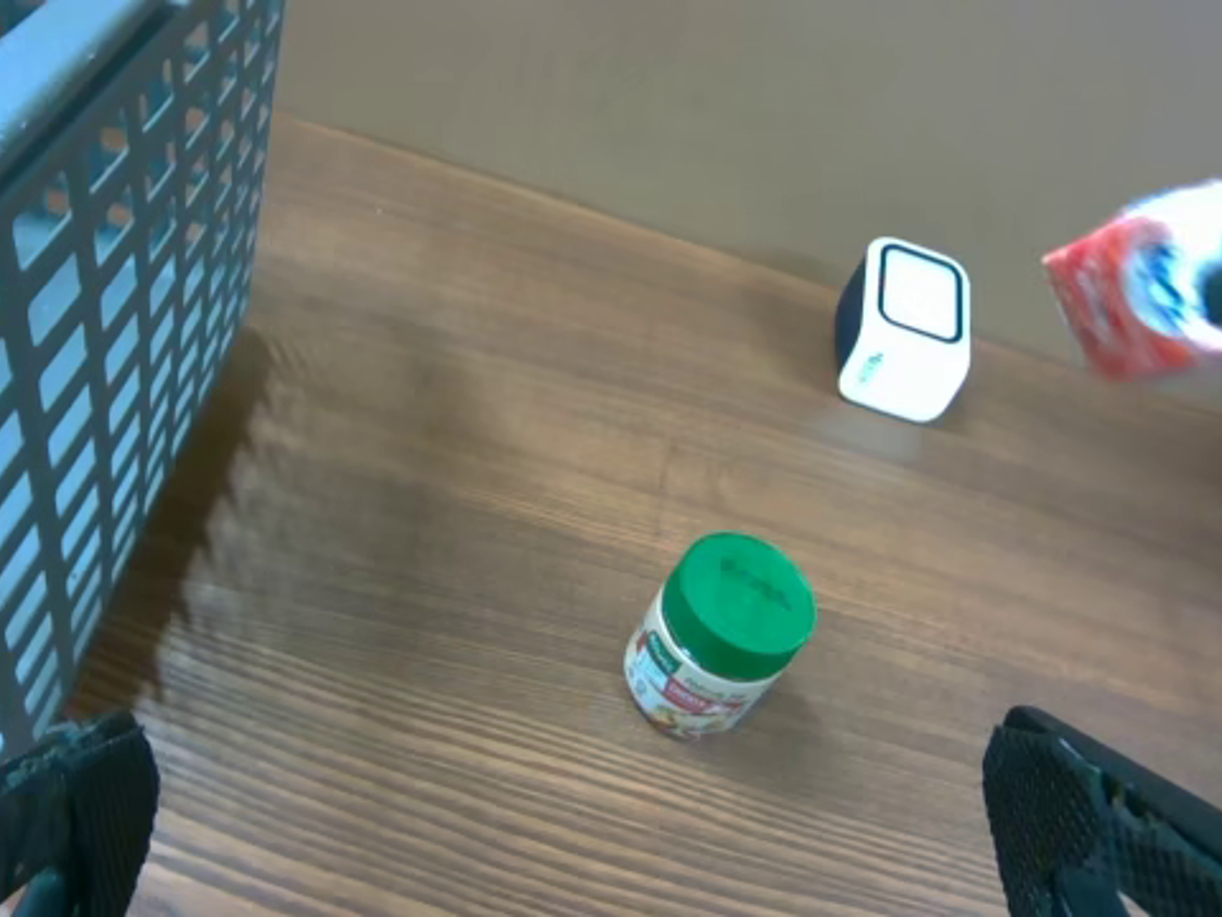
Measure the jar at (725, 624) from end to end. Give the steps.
Physical span ~ 10.4 cm
Opposite edges: (652, 722), (780, 551)
Apparent span = sqrt((780 - 652)**2 + (722 - 551)**2) = 214 px
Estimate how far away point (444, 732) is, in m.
0.377
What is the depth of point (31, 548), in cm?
24.0
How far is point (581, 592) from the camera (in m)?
0.453
